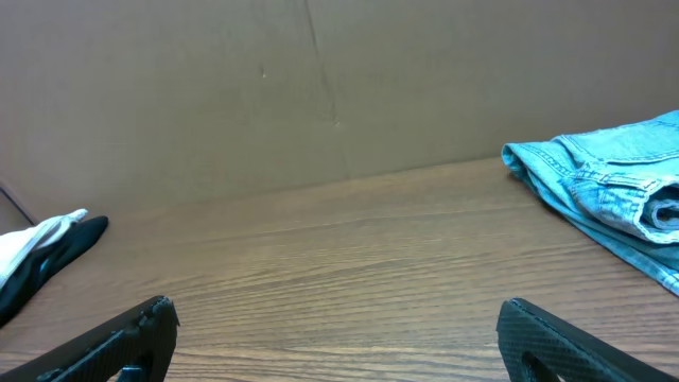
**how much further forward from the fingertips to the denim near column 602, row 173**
0.244 meters

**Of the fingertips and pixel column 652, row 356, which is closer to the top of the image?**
The fingertips

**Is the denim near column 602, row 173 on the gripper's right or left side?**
Right

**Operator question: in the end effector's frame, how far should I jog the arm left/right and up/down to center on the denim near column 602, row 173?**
0.262 meters to the right, then 0.055 meters down

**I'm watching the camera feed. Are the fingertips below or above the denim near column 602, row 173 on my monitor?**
Below

